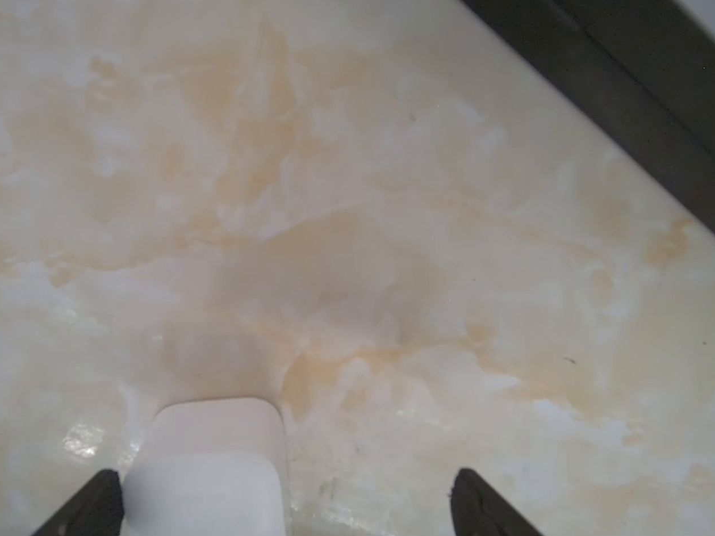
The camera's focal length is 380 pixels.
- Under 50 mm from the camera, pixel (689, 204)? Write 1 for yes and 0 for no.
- 0
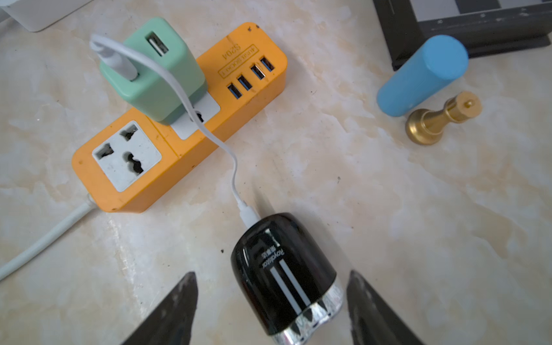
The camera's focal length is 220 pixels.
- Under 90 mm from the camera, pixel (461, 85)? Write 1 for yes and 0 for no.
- 0
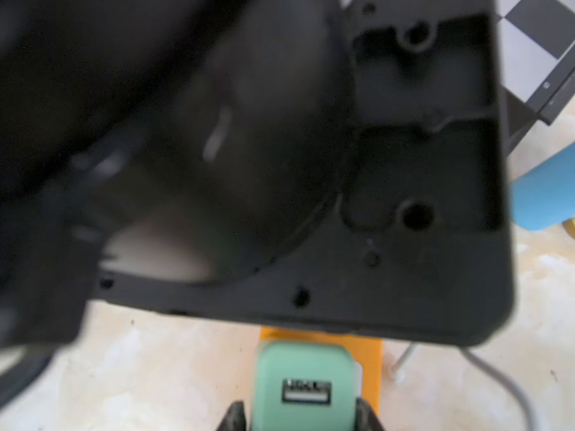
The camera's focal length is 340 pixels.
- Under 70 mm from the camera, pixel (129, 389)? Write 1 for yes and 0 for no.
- 0
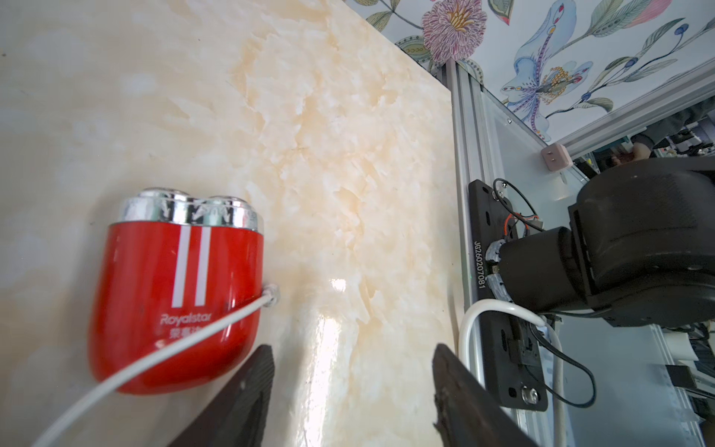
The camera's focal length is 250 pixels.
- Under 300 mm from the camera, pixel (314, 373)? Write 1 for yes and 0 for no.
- 1
